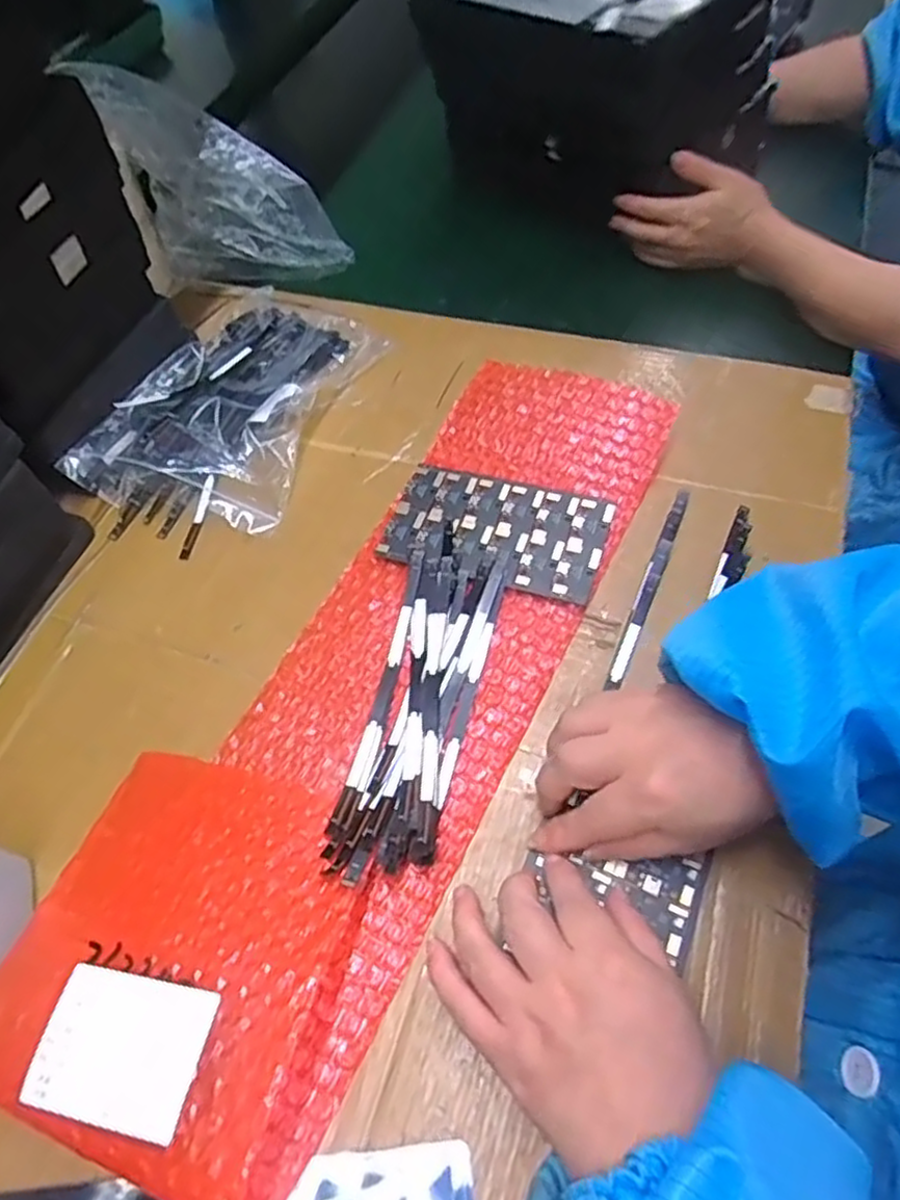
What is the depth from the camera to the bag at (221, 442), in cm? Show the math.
Edge pixels: (114, 538), (338, 316)
Actual size across the view ~ 22.5 cm
Size in the image = sqrt((338 - 114)**2 + (538 - 316)**2) = 315 px
Focal length ~ 720 px
Distance from the camera = focal length * actual size / size in the image = 720 * 22.5 / 315 = 51.4 cm
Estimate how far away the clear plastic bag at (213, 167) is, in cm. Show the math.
Edge pixels: (51, 67), (352, 262)
Actual size across the view ~ 27.6 cm
Size in the image = sqrt((352 - 51)**2 + (262 - 67)**2) = 359 px
Distance from the camera = focal length * actual size / size in the image = 720 * 27.6 / 359 = 55.4 cm
